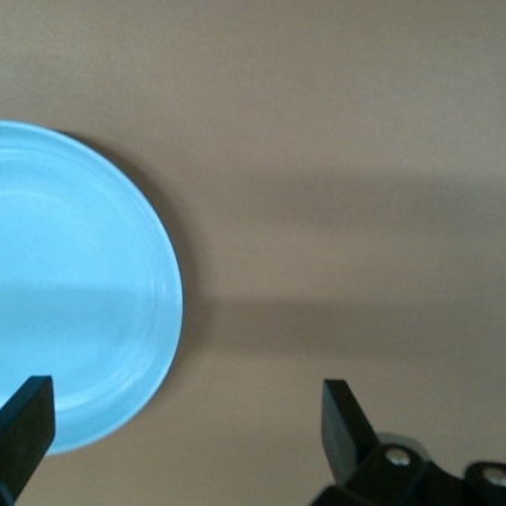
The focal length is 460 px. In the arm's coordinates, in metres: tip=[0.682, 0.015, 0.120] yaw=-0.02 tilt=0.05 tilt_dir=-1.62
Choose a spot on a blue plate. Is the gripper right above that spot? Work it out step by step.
Blue plate: pixel (6, 280)
Spot straight below the gripper: (203, 287)
Error right in the image ≈ -0.118 m
Error up in the image ≈ 0.007 m
Image right, in the arm's axes = (cos(yaw), sin(yaw)) = (cos(-0.02), sin(-0.02)) = (1.000, -0.020)
Image up, in the arm's axes = (-sin(yaw), cos(yaw)) = (0.020, 1.000)
Move = error right * image right + error up * image up = -0.118 * (1.000, -0.020) + 0.007 * (0.020, 1.000) = (-0.118, 0.009) m
Target = tip + move = (0.682, 0.015) + (-0.118, 0.009) = (0.564, 0.024) m
Distance to move = sqrt((-0.118)^2 + 0.009^2) = 0.118 m
Lined up (within 0.02 m)? 0.118 >= 0.02, so no
